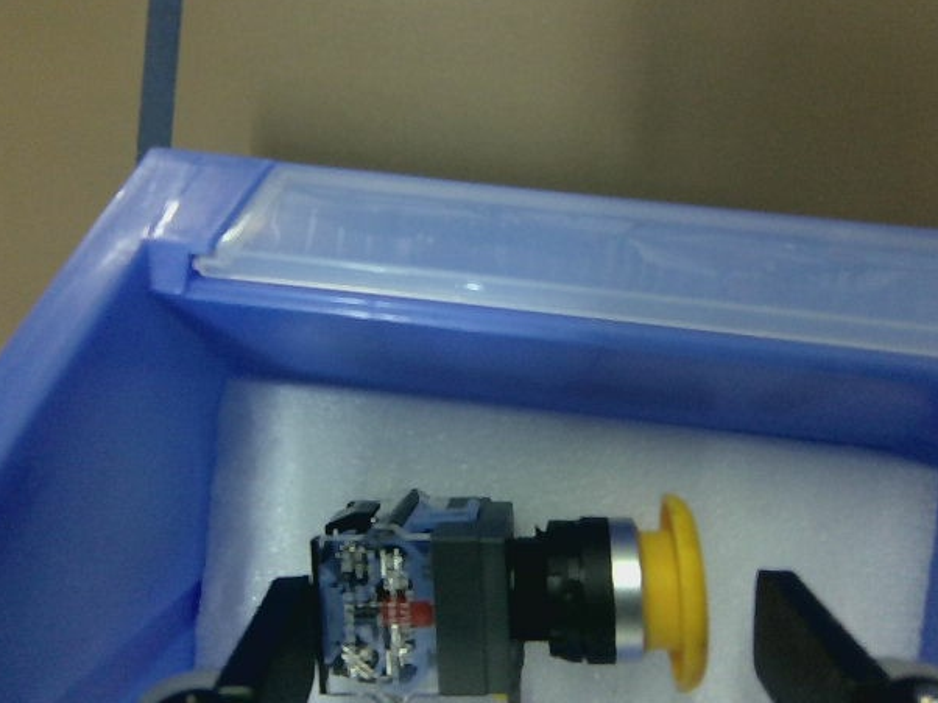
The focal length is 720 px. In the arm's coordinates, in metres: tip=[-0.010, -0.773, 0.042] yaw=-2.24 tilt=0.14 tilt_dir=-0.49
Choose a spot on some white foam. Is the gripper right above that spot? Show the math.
White foam: pixel (843, 516)
Where the gripper would land: (527, 590)
Offset right in the image ~ 0.076 m
Offset up in the image ~ 0.013 m
Image right, in the arm's axes = (cos(yaw), sin(yaw)) = (cos(-2.24), sin(-2.24)) = (-0.620, -0.784)
Image up, in the arm's axes = (-sin(yaw), cos(yaw)) = (0.784, -0.620)
Move = offset right * image right + offset up * image up = 0.076 * (-0.620, -0.784) + 0.013 * (0.784, -0.620) = (-0.037, -0.068) m
Target = tip + move = (-0.010, -0.773) + (-0.037, -0.068) = (-0.047, -0.841) m
Length of the move = sqrt((-0.037)**2 + (-0.068)**2) = 0.077 m
Lined up (within 0.02 m)? 0.077 >= 0.02, so no
